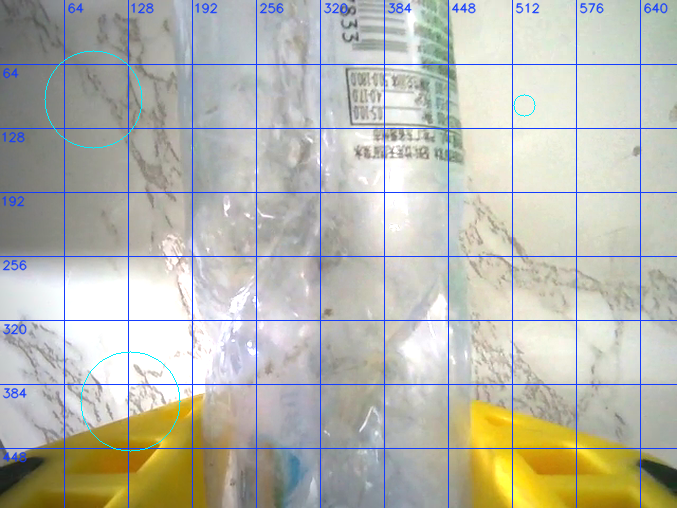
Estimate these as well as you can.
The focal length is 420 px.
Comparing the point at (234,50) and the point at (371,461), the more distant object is the point at (234,50).
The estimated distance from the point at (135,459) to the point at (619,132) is 5.4in.
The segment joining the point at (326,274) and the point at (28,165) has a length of 3.6in.
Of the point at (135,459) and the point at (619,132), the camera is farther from the point at (619,132).
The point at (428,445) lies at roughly 3.1in from the camera.
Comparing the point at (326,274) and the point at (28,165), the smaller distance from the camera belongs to the point at (326,274).
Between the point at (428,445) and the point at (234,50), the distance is 4.1in.
